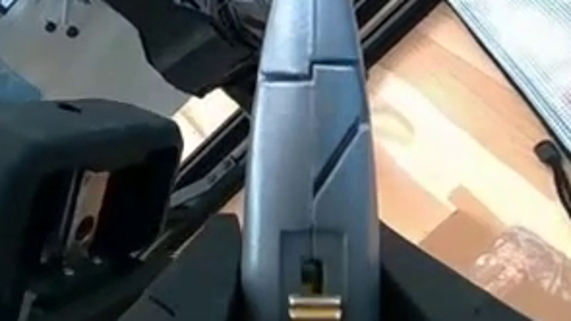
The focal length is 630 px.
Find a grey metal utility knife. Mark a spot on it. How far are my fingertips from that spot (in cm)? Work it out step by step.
Where the fingertips would meet: pixel (300, 242), depth ≈ 10.9 cm
Grey metal utility knife: pixel (300, 140), depth ≈ 8.2 cm
Forward = object depth − fingertip depth = 8.2 − 10.9 = -2.7 cm
Right of the fingertips ≈ -0.2 cm
Down from the fingertips ≈ -1.8 cm
Distance = √(forward² + right² + down²) = √((-2.7)² + (-0.2)² + (-1.8)²) = 3.3 cm
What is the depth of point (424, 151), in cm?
47.5
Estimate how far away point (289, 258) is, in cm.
7.9
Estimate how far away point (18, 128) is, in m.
0.118
